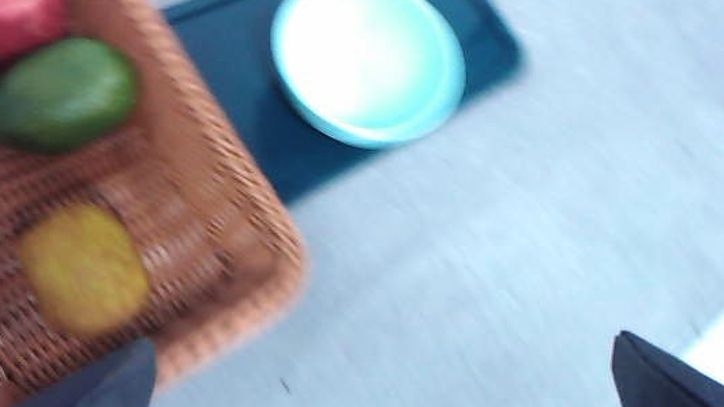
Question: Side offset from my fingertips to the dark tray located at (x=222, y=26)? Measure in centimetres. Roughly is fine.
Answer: Something like 12cm left.

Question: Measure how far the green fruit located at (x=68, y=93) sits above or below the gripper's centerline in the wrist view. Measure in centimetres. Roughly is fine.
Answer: Looks like 1cm up.

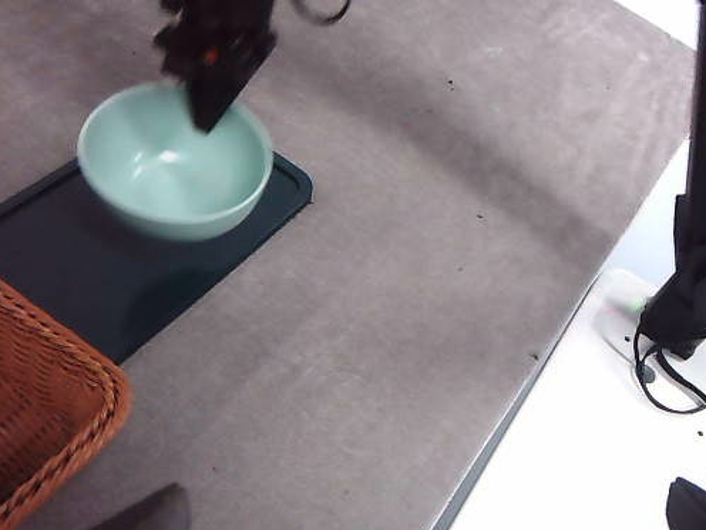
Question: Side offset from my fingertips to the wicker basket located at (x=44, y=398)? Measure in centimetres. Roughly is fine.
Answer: Something like 25cm left.

